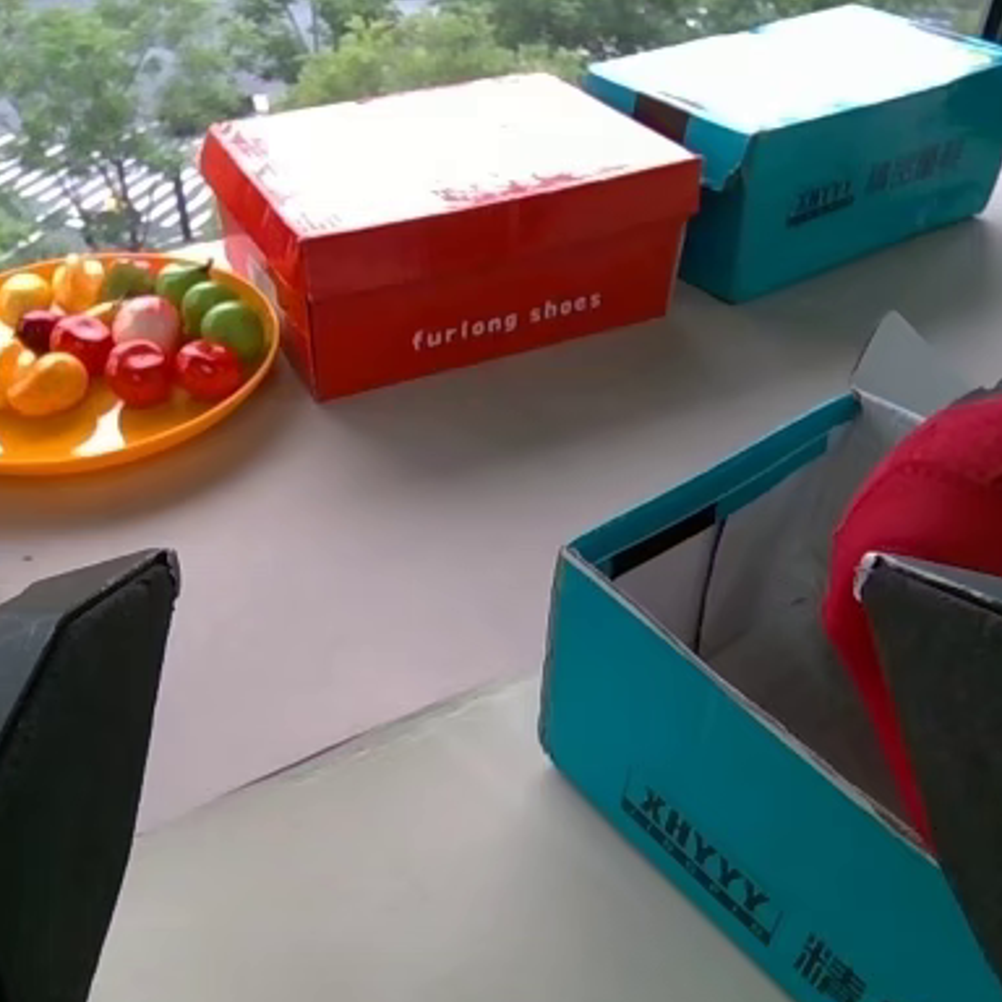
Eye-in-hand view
Quick check: the red box near 463,223 wider than 43 centimetres? -> No
What's the distance from my viewpoint to the plain blue box near 828,121? Tell me briefly. -> From the viewpoint of this photo, the plain blue box near 828,121 is 52 centimetres away.
